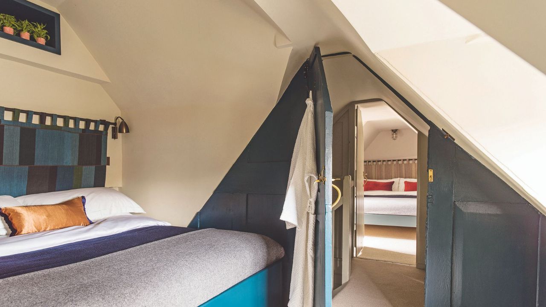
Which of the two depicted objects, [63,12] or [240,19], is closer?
[240,19]

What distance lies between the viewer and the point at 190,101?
2871mm

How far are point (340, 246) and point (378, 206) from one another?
8.15 feet

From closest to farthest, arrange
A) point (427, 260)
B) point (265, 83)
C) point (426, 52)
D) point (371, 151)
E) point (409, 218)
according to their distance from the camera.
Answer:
point (426, 52)
point (427, 260)
point (265, 83)
point (409, 218)
point (371, 151)

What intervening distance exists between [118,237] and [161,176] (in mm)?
1143

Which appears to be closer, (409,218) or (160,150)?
(160,150)

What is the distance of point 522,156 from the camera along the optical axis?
4.41 feet

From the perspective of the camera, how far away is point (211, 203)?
2754mm

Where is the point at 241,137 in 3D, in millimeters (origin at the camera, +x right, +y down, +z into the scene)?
(-268, -140, 2613)

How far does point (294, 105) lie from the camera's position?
2410 mm

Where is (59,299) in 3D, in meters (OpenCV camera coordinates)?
(-0.73, 0.50, 1.05)

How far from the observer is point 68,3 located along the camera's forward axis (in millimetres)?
2752

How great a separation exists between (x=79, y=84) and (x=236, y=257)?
99.5 inches

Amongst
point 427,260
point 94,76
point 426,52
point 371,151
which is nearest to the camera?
point 426,52

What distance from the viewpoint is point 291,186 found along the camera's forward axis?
6.21 ft

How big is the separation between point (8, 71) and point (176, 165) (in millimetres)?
1568

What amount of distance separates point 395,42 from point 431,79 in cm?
27

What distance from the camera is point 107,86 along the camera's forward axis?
10.6ft

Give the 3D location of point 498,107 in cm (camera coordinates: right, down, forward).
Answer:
(89, -18, 121)

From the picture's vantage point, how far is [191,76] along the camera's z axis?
2707 millimetres

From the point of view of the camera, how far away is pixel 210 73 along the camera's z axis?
2.61 m

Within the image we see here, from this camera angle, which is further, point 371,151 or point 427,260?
point 371,151

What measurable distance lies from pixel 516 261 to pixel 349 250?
4.71ft
